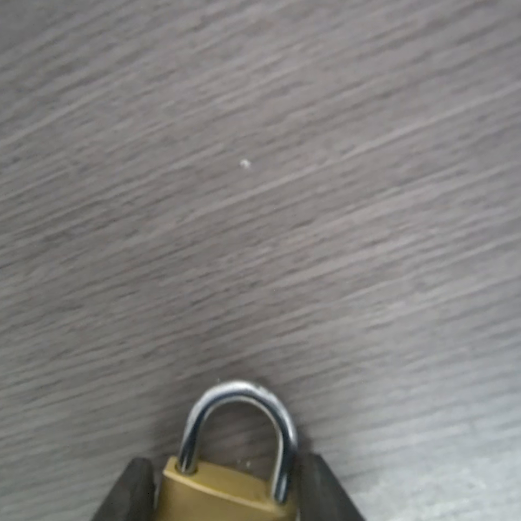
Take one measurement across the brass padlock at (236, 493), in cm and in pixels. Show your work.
Physical size ≈ 3.4 cm
Endpoints: (163, 477), (296, 506)
Apparent size = √((296 − 163)² + (506 − 477)²) = 136 px
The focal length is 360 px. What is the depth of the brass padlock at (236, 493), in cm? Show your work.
Distance from the camera = focal length × physical size / apparent size = 360 × 3.4 / 136 = 9.0 cm
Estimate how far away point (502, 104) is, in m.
0.09
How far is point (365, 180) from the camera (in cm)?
9.1
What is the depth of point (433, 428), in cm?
9.3
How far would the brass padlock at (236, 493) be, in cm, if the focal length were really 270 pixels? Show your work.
Distance from the camera = focal length × physical size / apparent size = 270 × 3.4 / 136 = 6.8 cm
